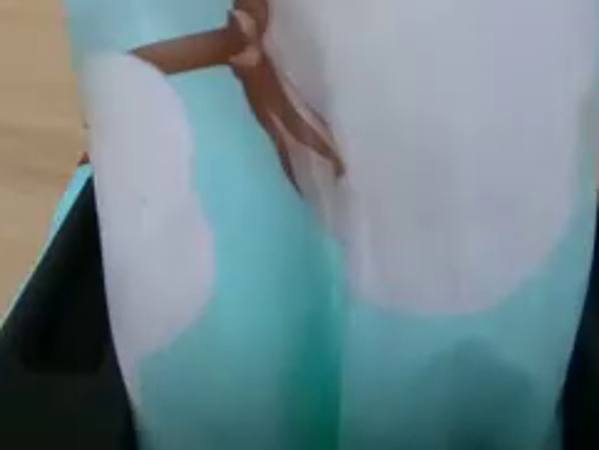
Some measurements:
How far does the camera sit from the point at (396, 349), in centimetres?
7.5 centimetres.
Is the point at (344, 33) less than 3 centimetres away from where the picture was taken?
Nope.
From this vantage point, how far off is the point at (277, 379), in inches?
3.1 inches.
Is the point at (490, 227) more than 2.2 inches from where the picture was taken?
Yep.
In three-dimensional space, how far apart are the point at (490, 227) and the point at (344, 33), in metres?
0.021 metres.
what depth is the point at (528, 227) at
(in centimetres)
7.4 centimetres.
